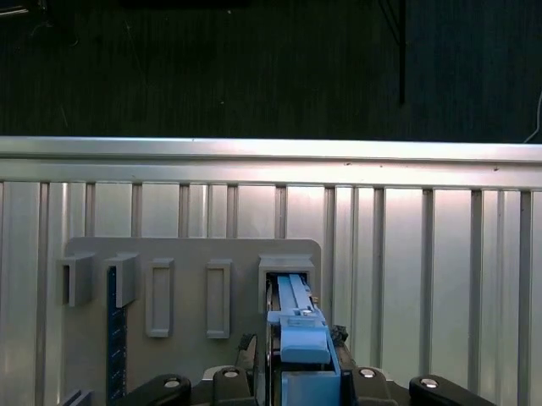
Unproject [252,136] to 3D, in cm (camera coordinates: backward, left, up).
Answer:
(-108.7, 5.9, 22.7)

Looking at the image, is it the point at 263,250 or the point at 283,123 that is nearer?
the point at 263,250

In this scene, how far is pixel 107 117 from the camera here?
1106 mm

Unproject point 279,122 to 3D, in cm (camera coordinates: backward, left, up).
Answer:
(-108.4, -2.8, 27.4)

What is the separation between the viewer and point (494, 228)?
270mm

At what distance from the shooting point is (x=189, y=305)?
0.27 m

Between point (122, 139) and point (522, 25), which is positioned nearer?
point (122, 139)

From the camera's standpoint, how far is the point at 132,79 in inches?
43.40

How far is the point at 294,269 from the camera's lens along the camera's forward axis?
23.0 cm

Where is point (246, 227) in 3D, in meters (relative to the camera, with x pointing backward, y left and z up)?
(-0.273, 0.020, -0.017)

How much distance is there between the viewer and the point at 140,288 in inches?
10.43

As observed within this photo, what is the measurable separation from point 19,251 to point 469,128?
121.0cm

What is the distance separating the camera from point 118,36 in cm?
110.3

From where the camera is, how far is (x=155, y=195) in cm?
27.4

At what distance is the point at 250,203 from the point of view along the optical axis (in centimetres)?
27.3

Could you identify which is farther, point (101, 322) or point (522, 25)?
point (522, 25)

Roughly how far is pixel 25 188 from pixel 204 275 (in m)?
0.17

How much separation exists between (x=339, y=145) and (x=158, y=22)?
1.09m

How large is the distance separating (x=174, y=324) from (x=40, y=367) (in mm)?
122

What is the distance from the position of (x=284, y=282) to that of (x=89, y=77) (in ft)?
3.89

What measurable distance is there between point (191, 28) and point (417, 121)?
800mm
